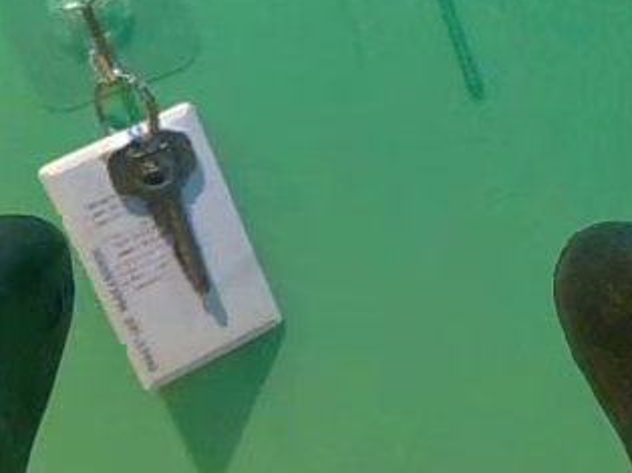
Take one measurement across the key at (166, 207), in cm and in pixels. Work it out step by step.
Real span ≈ 5.1 cm
Opposite edges: (143, 139), (193, 288)
Span in pixels = sqrt((193 - 143)^2 + (288 - 139)^2) = 157 px
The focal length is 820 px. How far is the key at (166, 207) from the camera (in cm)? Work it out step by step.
Depth = focal length * real span / span in pixels = 820 * 5.1 / 157 = 26.6 cm
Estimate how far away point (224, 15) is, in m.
0.241
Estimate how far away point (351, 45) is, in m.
0.244
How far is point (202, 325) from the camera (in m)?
0.265
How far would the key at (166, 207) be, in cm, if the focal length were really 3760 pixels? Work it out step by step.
Depth = focal length * real span / span in pixels = 3760 * 5.1 / 157 = 122.1 cm
